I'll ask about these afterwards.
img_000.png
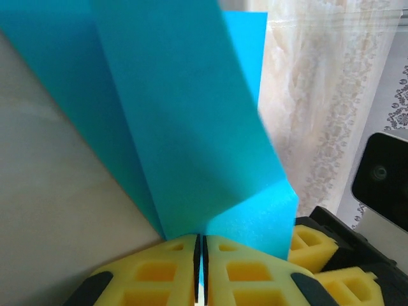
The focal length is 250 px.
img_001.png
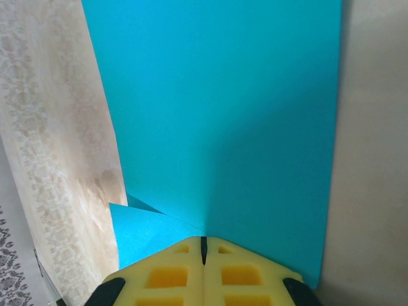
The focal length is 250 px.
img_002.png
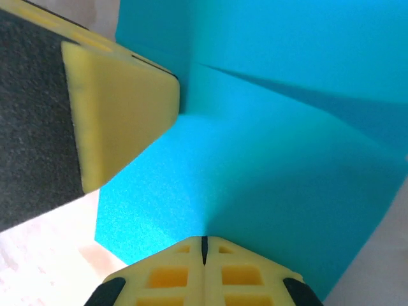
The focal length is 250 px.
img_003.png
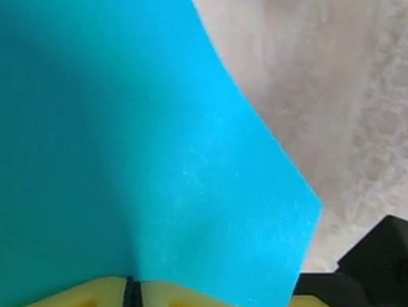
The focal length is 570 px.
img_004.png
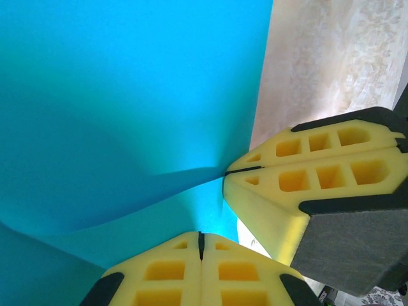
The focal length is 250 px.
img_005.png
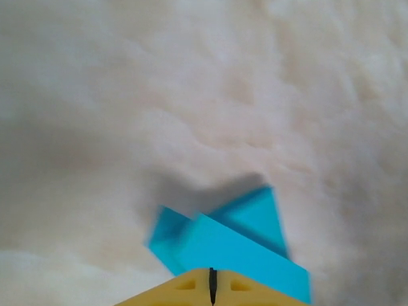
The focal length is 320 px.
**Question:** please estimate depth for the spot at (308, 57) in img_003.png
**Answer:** 20.8 cm

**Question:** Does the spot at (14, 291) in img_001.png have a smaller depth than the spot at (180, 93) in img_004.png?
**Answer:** No

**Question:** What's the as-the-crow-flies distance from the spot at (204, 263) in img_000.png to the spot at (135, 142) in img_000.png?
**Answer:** 4.7 cm

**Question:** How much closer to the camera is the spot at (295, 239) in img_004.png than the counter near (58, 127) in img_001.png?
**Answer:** 11.5 cm

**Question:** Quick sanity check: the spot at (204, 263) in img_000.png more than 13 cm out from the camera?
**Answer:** No

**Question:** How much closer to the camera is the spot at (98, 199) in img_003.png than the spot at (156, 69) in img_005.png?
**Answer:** 6.8 cm

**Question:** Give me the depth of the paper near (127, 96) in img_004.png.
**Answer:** 7.1 cm

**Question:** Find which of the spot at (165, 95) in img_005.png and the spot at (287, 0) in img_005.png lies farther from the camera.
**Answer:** The spot at (287, 0) in img_005.png

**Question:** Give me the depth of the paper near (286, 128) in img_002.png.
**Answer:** 7.2 cm

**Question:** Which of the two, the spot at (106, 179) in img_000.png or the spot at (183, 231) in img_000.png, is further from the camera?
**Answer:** The spot at (183, 231) in img_000.png

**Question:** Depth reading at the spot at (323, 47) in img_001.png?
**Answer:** 5.2 cm

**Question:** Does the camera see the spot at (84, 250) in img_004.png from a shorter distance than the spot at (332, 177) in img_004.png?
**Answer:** Yes

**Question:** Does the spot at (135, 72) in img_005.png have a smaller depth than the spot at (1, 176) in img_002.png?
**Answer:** No

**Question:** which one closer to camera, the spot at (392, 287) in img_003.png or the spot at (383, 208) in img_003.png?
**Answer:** The spot at (392, 287) in img_003.png

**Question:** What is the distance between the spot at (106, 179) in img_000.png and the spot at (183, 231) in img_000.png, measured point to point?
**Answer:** 3.6 cm

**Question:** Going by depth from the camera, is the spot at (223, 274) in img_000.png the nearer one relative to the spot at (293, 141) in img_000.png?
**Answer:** Yes

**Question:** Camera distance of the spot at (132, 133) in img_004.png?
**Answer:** 7.5 cm

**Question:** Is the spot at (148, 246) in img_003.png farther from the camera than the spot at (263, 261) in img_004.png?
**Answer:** Yes

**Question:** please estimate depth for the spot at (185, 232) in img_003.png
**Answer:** 10.2 cm

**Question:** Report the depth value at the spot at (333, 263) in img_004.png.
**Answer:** 8.8 cm

